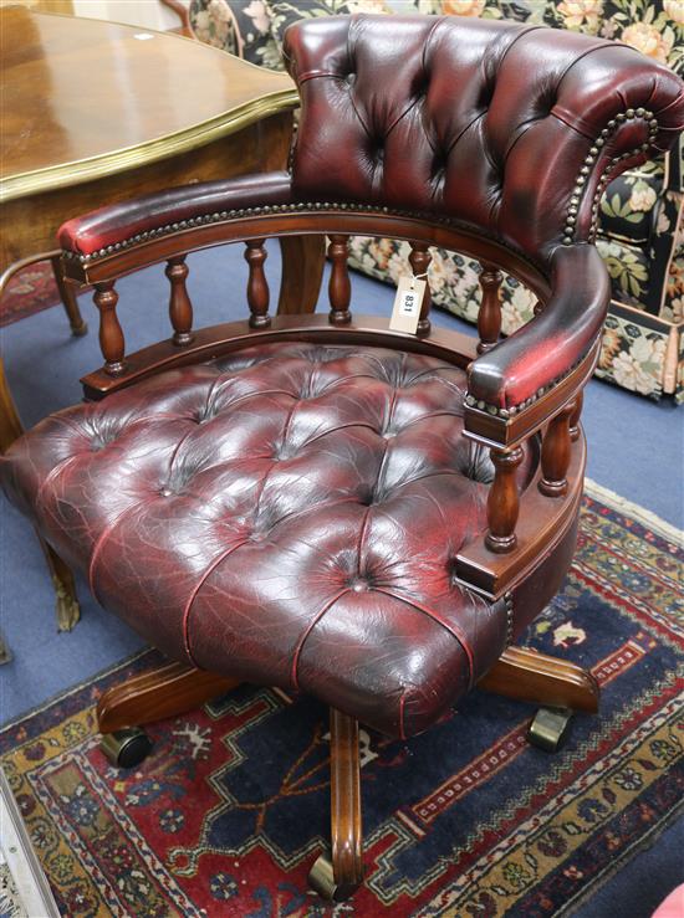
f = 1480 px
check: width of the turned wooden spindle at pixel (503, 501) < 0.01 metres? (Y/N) N.
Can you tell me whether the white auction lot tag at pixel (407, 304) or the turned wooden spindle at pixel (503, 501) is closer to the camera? That's the turned wooden spindle.
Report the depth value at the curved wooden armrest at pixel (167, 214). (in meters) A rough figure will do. The depth is 1.6 metres.
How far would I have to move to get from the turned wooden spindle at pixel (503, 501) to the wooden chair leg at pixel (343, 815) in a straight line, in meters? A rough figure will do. It comes to 0.4 metres.
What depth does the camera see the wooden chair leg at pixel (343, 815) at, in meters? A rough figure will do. Looks like 1.5 metres.
